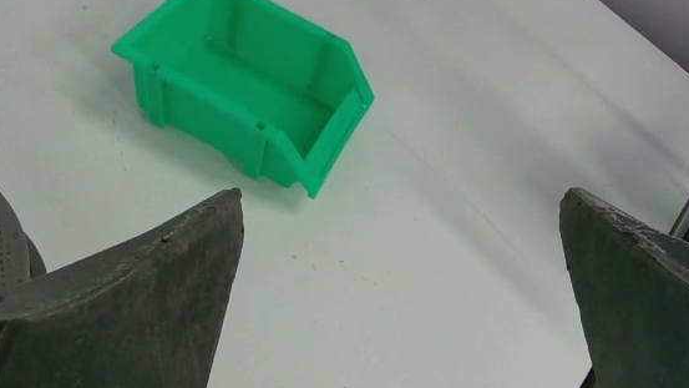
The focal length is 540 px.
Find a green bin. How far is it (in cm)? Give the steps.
Location: (211, 112)
Edge pixels: (140, 21), (349, 137)
Size in the image = sqrt((349 - 140)^2 + (137 - 21)^2) = 239 px
Real size: about 18.7 cm
Depth = focal length * real size / size in the image = 540 * 18.7 / 239 = 42.3 cm
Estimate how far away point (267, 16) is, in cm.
46.3
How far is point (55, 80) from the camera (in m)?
0.44
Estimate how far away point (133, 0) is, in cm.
51.3
